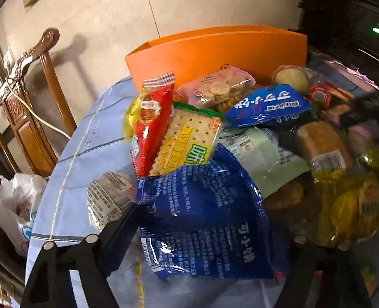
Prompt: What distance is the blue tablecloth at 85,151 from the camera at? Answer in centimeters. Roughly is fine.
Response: 26

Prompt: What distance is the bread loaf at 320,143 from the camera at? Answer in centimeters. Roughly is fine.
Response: 13

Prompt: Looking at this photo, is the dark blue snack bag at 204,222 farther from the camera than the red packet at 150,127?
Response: no

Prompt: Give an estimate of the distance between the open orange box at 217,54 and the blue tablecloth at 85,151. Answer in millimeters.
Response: 285

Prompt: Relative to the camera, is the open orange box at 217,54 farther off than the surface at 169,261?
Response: yes

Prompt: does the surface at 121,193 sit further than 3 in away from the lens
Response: yes

